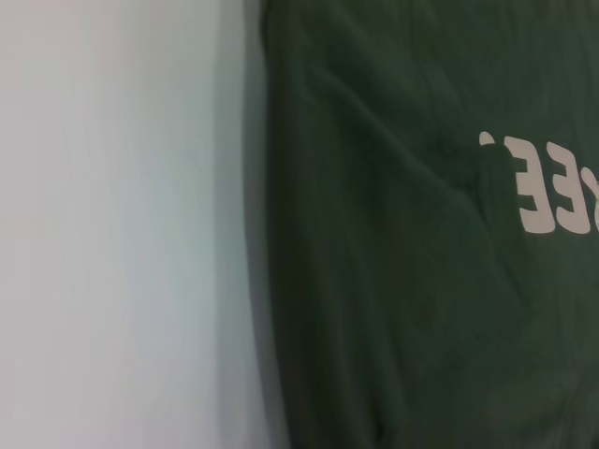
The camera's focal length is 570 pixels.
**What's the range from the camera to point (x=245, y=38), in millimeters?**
around 218mm

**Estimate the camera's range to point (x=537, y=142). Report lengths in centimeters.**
around 32.2cm

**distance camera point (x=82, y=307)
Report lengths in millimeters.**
around 159mm

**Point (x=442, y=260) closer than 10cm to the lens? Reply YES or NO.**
NO

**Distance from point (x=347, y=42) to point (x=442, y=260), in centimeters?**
around 9.7cm

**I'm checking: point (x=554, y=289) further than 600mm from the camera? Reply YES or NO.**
NO

